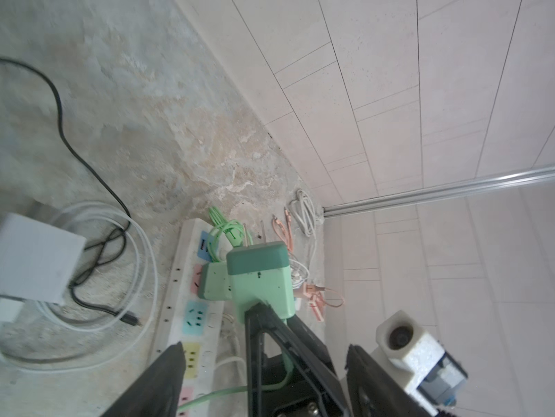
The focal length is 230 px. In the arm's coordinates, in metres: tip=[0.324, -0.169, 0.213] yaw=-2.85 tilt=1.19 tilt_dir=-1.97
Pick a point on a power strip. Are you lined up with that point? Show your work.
Power strip: pixel (192, 310)
Going straight down, the gripper lands at: (56, 334)
Gap right in the picture ~ 0.118 m
Gap up in the picture ~ 0.016 m
Picture right, in the arm's axes = (cos(yaw), sin(yaw)) = (cos(-2.85), sin(-2.85)) = (-0.958, -0.287)
Picture up, in the arm's axes = (-sin(yaw), cos(yaw)) = (0.287, -0.958)
Move = gap right * picture right + gap up * picture up = 0.118 * (-0.958, -0.287) + 0.016 * (0.287, -0.958) = (-0.108, -0.049) m
Target = tip + move = (0.324, -0.169) + (-0.108, -0.049) = (0.216, -0.218) m
Distance to move = sqrt((-0.108)**2 + (-0.049)**2) = 0.119 m
Lined up (within 0.02 m)? 0.119 >= 0.02, so no
